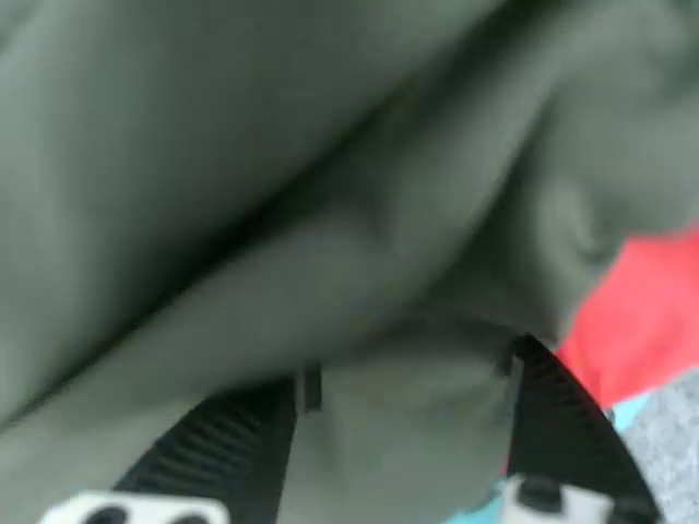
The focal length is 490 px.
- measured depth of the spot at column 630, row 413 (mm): 191
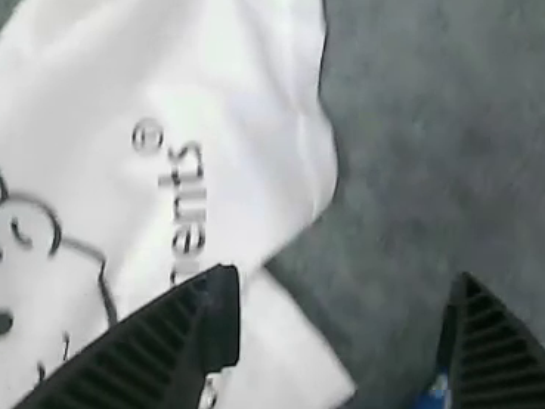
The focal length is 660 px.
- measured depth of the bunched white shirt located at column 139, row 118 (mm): 264
